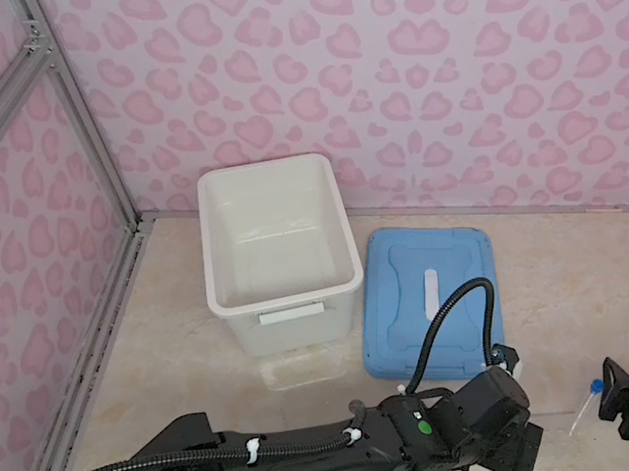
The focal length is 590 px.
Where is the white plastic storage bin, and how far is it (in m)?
(280, 259), 1.154 m
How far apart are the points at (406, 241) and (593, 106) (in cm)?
42.4
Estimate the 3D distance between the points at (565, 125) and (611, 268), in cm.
28.7
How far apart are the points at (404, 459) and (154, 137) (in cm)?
83.3
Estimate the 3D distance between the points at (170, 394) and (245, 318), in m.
0.226
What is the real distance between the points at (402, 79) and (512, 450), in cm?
65.3
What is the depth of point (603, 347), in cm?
103.5
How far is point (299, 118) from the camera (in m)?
1.100
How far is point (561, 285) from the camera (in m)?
1.117
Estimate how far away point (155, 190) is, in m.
1.222
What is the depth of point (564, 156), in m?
1.174
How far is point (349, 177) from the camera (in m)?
1.200
